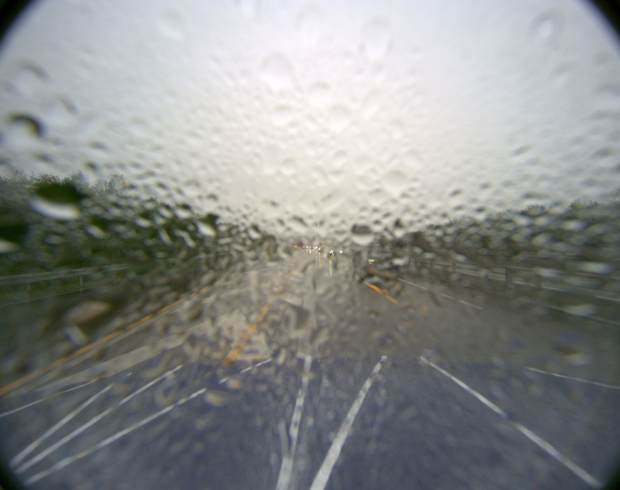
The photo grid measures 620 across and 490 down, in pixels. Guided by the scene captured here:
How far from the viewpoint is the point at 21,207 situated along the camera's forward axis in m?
10.1

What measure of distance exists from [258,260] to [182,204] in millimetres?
18680

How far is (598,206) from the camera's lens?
2973cm

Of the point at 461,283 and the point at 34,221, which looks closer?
the point at 461,283

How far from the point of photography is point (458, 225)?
56122 mm

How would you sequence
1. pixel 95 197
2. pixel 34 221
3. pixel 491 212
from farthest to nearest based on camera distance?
pixel 491 212 → pixel 95 197 → pixel 34 221

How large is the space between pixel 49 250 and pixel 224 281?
375 inches

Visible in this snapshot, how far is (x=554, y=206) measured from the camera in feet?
116

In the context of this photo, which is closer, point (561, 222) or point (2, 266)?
point (2, 266)

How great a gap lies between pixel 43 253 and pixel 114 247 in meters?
4.21

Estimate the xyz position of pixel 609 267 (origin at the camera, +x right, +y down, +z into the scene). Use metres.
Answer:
(12.73, 0.86, 9.29)

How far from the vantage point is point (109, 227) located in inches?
625

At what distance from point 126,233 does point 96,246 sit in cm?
256

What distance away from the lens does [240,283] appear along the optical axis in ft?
33.0

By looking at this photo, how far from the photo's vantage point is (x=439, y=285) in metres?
9.29

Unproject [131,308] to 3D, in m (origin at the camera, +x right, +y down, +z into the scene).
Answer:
(-5.21, 1.76, 6.30)

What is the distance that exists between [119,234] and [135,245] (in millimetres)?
2276

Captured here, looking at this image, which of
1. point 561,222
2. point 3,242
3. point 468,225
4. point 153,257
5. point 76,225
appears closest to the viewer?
point 3,242

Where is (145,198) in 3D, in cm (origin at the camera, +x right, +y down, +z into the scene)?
(-1864, -548, 2443)

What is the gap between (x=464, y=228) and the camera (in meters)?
52.2

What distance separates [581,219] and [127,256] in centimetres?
5442

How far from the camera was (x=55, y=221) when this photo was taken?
11.9 metres

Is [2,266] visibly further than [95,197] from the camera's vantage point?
No
